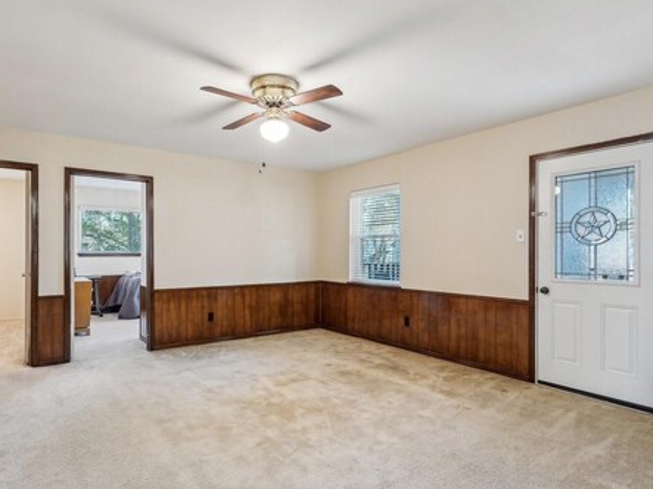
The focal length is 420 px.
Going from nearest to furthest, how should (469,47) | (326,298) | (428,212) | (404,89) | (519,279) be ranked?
(469,47), (404,89), (519,279), (428,212), (326,298)

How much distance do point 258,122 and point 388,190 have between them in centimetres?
223

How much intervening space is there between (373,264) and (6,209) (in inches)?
246

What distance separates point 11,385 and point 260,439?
2.63m

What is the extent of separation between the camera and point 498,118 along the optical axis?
4.21 m

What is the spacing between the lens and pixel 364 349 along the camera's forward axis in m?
5.30

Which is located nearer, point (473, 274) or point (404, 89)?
point (404, 89)

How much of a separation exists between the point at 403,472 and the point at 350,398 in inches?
46.2

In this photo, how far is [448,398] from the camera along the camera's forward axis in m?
3.62

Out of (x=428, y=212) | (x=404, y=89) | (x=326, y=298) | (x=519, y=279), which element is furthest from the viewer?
(x=326, y=298)

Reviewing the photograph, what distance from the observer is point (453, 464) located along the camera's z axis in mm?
2504

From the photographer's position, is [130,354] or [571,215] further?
[130,354]

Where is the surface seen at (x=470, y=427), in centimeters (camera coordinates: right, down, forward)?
(99, 128, 304)

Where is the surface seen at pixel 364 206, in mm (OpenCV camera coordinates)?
(528, -542, 6221)

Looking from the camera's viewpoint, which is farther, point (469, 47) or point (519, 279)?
point (519, 279)

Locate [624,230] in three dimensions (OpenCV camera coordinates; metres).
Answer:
(2.37, -0.11, 3.65)

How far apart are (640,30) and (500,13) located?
0.89 metres

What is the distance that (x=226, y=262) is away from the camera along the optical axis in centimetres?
576

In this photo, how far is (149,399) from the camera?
11.1 ft

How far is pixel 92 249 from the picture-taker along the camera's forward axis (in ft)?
27.3

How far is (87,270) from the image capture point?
8220 mm

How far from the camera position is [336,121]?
4.16 meters

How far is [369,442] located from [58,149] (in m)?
4.33
